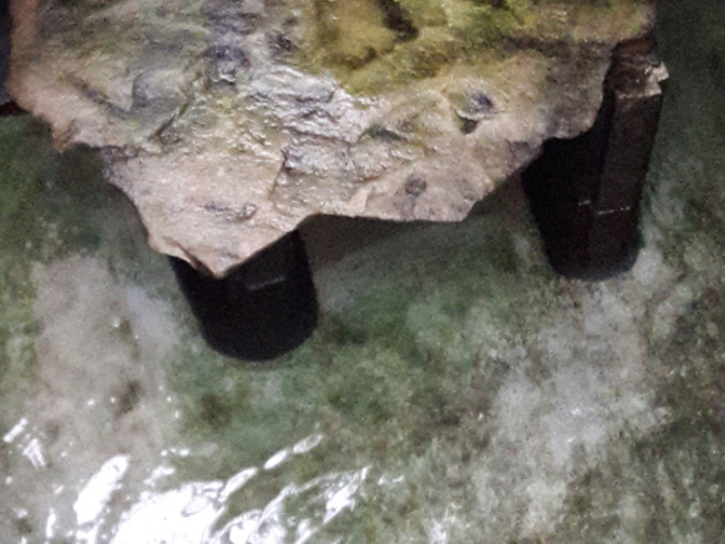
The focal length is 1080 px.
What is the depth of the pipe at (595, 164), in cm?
119.4
